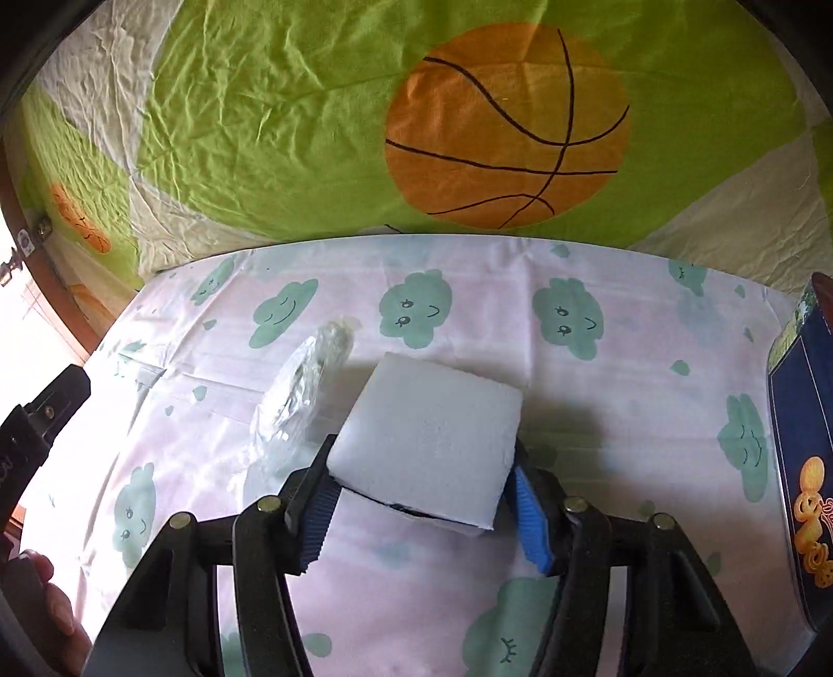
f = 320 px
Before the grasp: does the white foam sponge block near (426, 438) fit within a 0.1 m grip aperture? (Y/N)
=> Y
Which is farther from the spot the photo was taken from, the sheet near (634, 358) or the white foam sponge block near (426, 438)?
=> sheet
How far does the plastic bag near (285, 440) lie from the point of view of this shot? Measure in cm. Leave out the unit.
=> 11.8
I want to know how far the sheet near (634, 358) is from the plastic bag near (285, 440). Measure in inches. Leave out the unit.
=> 7.0
